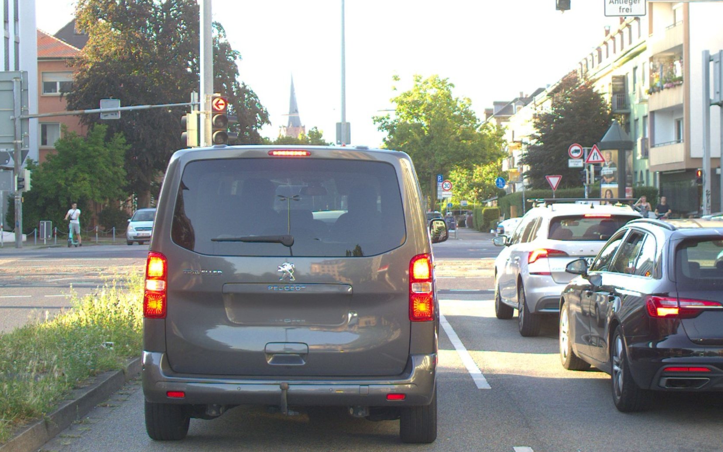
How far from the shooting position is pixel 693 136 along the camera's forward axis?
7597cm

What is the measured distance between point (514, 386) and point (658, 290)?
2.38 metres

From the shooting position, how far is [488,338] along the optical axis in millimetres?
17303

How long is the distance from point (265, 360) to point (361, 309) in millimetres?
648

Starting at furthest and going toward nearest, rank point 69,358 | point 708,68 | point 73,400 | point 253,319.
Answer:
1. point 708,68
2. point 69,358
3. point 73,400
4. point 253,319

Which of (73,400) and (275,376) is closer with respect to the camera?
(275,376)

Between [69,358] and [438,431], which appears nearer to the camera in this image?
[438,431]

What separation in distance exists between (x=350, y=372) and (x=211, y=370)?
83cm

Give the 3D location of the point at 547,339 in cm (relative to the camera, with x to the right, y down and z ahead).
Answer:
(215, 130, 1726)

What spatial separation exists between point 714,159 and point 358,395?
6394 cm

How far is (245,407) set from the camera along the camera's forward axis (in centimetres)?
899

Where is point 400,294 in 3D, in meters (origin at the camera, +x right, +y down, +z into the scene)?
(0.23, 0.41, 8.93)

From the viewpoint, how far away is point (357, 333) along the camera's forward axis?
8931mm

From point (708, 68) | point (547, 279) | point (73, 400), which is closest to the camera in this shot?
point (73, 400)

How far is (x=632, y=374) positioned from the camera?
35.6 ft

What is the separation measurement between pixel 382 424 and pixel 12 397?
7.95 feet

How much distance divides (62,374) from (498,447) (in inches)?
161

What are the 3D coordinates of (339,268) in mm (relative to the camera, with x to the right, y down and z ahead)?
(-131, 250, 8882)

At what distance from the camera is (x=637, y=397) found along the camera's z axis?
1080cm

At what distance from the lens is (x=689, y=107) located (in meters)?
75.4

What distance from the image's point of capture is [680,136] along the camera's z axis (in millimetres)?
77034

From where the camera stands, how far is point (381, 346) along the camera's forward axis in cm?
894

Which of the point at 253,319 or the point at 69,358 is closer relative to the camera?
the point at 253,319
